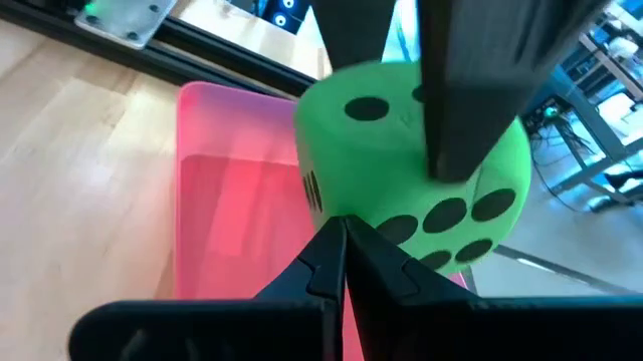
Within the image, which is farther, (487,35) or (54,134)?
(54,134)

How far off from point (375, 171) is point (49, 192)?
20.8cm

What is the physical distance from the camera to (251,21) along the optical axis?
42.3 centimetres

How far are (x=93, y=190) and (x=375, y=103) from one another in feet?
0.645

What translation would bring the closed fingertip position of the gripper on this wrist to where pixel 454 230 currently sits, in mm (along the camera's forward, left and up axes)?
(10, -39, 0)

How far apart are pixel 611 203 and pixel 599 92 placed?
102.5 cm

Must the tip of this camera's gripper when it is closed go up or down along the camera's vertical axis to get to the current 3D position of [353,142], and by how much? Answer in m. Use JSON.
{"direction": "up", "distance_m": 0.030}

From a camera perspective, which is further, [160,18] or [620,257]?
[620,257]

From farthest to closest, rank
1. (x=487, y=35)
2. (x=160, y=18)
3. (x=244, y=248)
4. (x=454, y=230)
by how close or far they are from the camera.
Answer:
(x=160, y=18) > (x=244, y=248) > (x=454, y=230) > (x=487, y=35)

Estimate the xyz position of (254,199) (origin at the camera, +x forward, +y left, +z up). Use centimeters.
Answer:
(26.7, 5.2, -1.7)

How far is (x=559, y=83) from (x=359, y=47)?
10.562ft

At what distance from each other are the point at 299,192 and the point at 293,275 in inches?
9.00

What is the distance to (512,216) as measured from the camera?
0.121 metres

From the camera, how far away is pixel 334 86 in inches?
5.12

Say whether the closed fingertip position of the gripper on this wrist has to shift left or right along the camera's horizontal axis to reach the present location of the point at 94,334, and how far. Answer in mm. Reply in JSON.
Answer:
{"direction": "left", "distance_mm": 35}

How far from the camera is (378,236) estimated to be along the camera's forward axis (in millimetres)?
88

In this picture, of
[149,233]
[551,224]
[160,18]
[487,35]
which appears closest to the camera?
[487,35]

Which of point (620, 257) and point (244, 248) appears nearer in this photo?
point (244, 248)

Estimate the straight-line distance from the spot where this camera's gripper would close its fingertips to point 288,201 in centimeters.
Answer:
17.8

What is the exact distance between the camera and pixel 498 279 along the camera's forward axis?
5.622 feet

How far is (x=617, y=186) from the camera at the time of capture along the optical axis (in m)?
2.811

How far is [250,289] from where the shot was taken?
0.731 ft

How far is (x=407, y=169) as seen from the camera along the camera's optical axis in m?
0.104

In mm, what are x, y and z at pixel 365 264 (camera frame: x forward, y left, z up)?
(78, -11, -21)

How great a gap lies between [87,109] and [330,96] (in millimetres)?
216

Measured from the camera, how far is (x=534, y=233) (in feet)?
7.020

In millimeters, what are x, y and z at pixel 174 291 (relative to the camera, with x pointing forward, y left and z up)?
(199, 88, -69)
